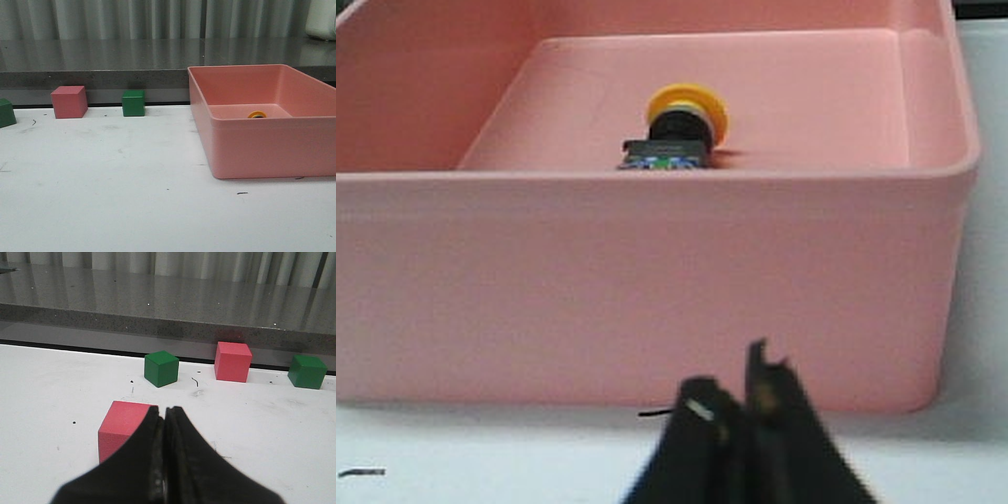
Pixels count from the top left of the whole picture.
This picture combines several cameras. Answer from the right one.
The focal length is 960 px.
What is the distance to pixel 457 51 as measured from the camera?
0.47 meters

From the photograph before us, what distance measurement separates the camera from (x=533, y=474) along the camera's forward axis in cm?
32.1

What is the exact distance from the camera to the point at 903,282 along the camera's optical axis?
280 mm

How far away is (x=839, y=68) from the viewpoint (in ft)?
1.69

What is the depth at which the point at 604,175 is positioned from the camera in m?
0.27

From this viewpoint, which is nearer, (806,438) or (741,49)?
(806,438)

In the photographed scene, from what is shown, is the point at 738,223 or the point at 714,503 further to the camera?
the point at 738,223

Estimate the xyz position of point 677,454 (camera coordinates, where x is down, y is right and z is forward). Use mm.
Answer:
(19, 1, 94)

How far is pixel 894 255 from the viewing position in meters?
0.27

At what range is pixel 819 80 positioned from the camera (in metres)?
0.51

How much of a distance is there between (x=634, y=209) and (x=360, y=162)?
162mm

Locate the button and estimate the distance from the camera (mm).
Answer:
(673,129), 423 mm

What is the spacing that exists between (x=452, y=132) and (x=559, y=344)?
0.613ft

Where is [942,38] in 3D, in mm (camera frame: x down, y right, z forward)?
(-72, 91, 315)

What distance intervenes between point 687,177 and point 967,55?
310 mm

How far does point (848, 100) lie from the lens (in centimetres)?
48.6

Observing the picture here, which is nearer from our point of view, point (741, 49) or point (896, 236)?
point (896, 236)

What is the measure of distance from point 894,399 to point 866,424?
1.2 centimetres

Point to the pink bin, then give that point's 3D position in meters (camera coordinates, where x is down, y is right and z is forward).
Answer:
[591, 267], at (0.005, -0.024, 0.294)
